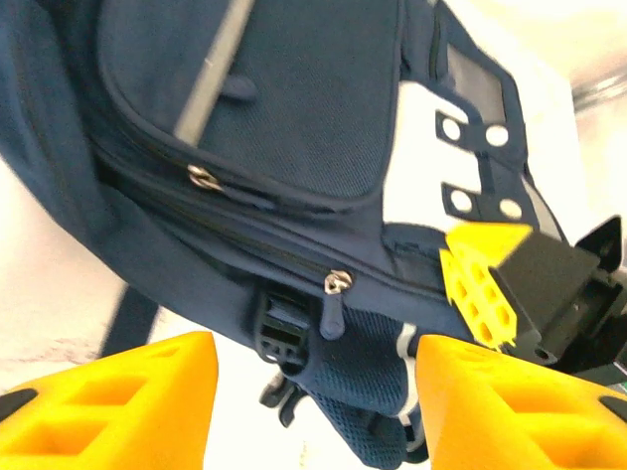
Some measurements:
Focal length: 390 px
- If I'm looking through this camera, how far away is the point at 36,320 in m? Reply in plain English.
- The depth at the point at 36,320 is 0.204 m.
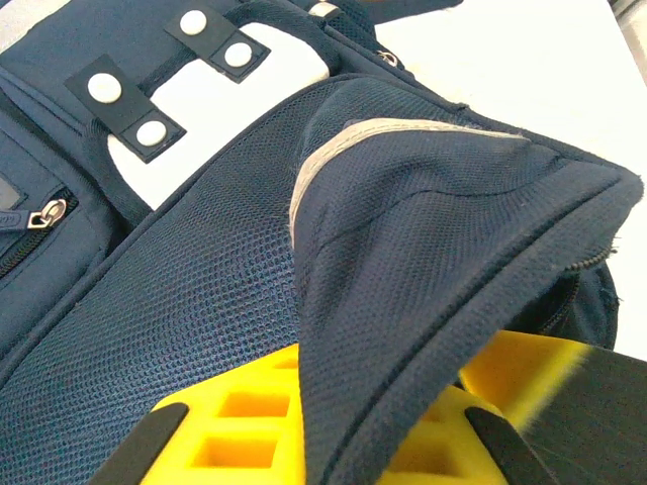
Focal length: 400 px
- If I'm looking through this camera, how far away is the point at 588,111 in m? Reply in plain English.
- The depth at the point at 588,111 is 0.420 m.
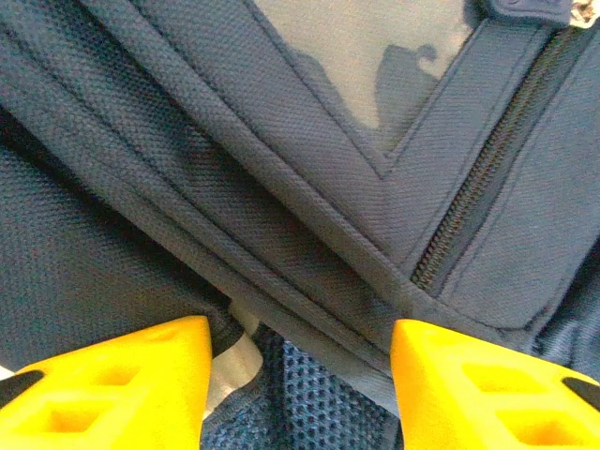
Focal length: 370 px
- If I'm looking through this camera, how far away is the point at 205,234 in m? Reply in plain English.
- The depth at the point at 205,234 is 0.076 m.
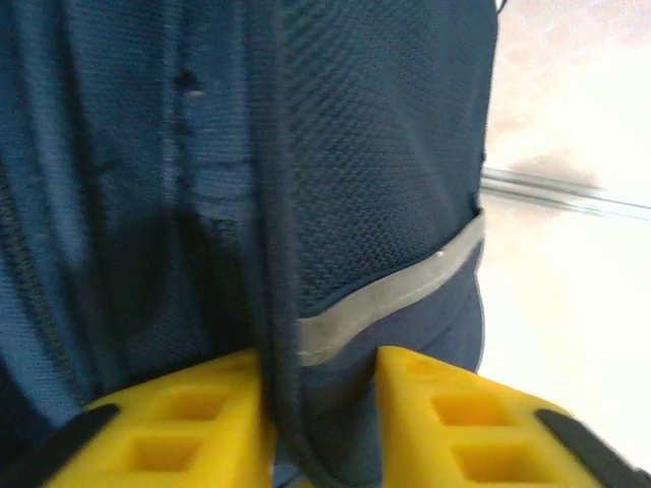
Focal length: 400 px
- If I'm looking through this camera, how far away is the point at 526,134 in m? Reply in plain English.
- The depth at the point at 526,134 is 0.587 m.
